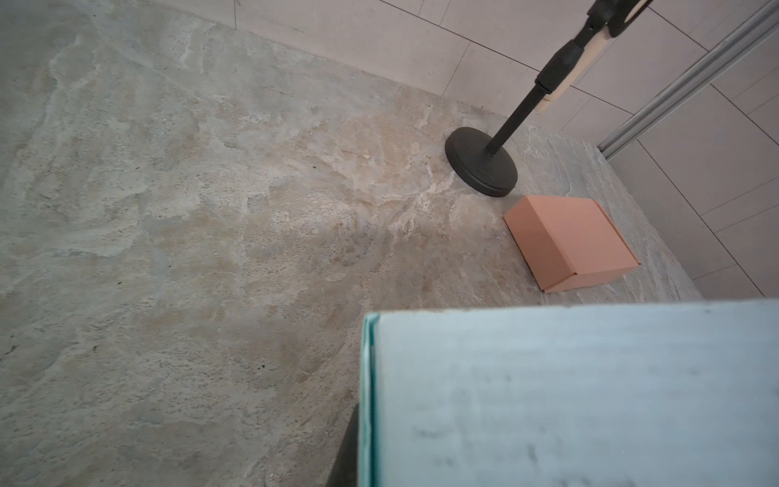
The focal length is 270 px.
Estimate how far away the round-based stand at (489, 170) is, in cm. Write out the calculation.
Real size ≈ 11.0 cm
Endpoints: (450, 135), (511, 189)
Size in the image = sqrt((511 - 450)^2 + (189 - 135)^2) = 81 px
Depth = focal length * real size / size in the image = 270 * 11.0 / 81 = 36.7 cm
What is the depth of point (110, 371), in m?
0.154
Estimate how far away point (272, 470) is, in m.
0.159
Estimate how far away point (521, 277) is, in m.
0.320
